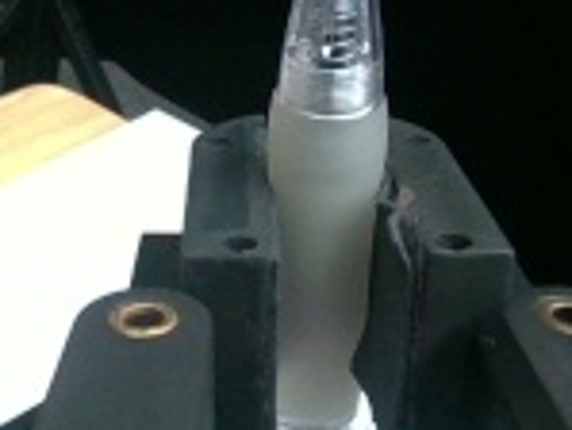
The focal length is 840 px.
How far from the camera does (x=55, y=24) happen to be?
4.731ft

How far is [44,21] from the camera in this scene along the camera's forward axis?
4.756ft

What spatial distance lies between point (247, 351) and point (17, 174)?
0.461 meters

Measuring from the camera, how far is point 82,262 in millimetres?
433

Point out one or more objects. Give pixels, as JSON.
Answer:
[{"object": "clear pen", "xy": [328, 220]}]

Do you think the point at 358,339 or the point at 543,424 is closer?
the point at 543,424

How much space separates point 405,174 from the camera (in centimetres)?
9.5

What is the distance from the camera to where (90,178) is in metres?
0.496

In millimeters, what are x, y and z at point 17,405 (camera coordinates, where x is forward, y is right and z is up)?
(350, -114, -80)

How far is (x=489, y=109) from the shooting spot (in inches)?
43.94

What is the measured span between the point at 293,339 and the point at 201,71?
1267 millimetres

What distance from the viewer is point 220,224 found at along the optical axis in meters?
0.083

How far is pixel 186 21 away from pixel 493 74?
1.649 feet

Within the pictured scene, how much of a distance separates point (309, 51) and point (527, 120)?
1.060 m

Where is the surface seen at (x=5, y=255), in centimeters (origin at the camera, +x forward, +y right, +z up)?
(42.3, -14.5, -2.1)

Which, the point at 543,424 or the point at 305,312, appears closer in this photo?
the point at 543,424

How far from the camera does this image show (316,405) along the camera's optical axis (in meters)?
0.104
